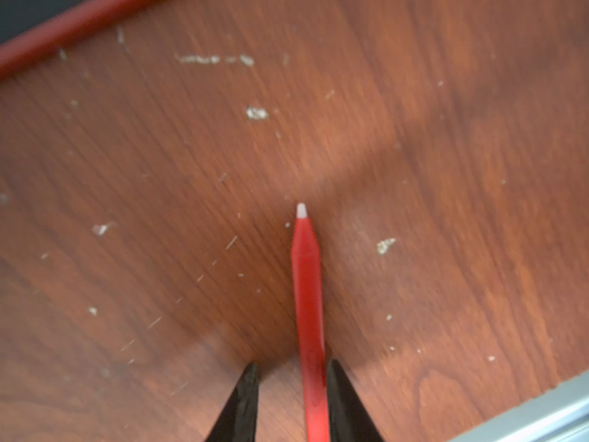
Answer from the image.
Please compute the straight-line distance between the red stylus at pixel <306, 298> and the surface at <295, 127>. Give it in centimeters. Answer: 4.9 centimeters or so.
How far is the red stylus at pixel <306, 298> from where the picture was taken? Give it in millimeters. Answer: The red stylus at pixel <306, 298> sits about 79 millimeters away.
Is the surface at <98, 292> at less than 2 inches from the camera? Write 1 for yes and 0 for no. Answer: 0
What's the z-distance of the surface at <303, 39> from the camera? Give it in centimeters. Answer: Roughly 6.6 centimeters from the viewpoint.
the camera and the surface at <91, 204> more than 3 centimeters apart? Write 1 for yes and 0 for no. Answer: 1
